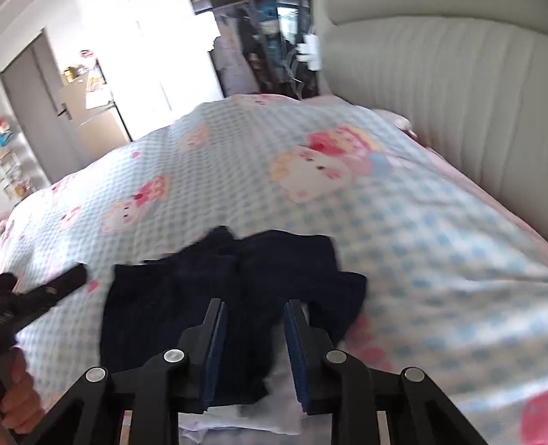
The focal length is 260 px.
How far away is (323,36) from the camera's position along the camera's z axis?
0.92 meters

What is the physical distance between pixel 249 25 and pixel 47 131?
95.62 inches

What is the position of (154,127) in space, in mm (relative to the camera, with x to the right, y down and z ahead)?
(-901, -749, 1785)

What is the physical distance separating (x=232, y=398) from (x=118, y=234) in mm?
587

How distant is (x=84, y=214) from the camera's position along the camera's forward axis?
2.292ft

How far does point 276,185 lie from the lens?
45.1cm

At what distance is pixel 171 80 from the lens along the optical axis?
157.9cm

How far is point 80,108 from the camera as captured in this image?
1.61m

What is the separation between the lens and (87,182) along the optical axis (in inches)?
33.55

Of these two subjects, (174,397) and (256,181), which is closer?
(174,397)

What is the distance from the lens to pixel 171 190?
65.7cm

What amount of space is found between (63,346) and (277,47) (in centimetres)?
197.1

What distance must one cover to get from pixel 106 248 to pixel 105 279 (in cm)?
11.8

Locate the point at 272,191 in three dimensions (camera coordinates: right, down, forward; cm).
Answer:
(-0.3, -5.2, 44.5)

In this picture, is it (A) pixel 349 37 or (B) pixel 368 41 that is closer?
(B) pixel 368 41

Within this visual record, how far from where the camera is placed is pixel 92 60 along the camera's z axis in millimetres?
1451

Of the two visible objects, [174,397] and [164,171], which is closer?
[174,397]

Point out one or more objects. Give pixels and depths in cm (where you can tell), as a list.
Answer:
- door (36, 103)
- dark navy garment (228, 295)
- blue-checked bedspread (403, 226): 28.2 cm
- white garment (254, 419)
- padded grey headboard (467, 68)
